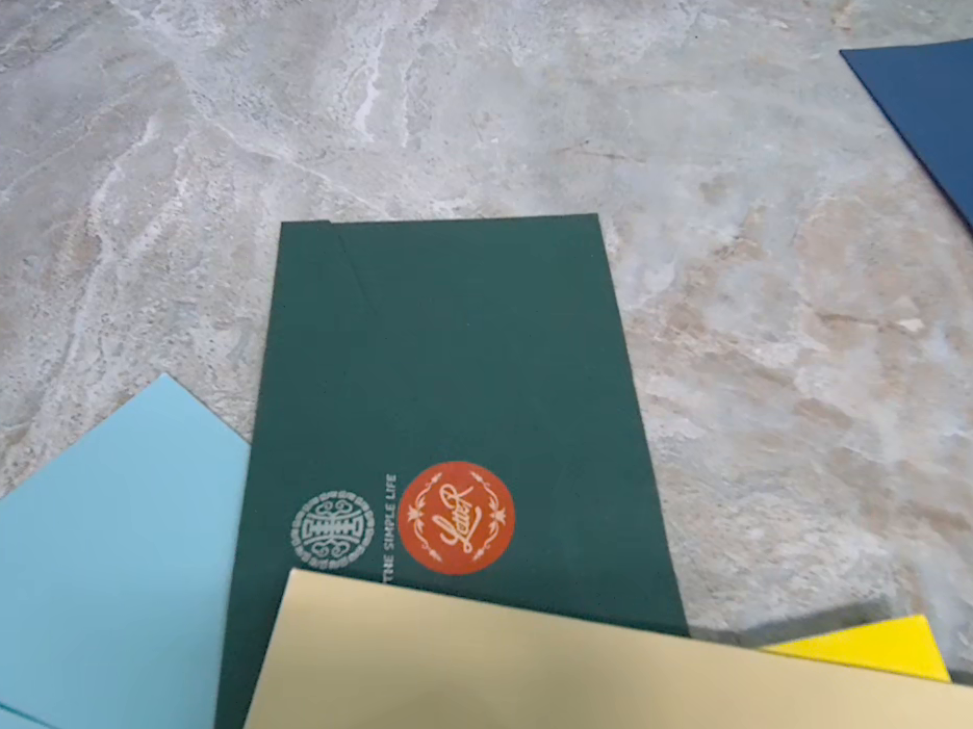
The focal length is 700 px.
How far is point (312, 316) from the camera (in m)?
0.219
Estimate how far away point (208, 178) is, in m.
0.254
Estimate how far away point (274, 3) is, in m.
0.315
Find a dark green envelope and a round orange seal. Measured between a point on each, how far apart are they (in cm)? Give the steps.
Dark green envelope: at (444, 330), depth: about 21.7 cm
Round orange seal: at (458, 521), depth: about 18.4 cm
Offset across the image: about 5.0 cm
Depth offset = 21.7 - 18.4 = 3.3 cm
Distance = sqrt(offset across the image^2 + depth offset^2) = sqrt(5.0^2 + 3.3^2) = 6.0 cm
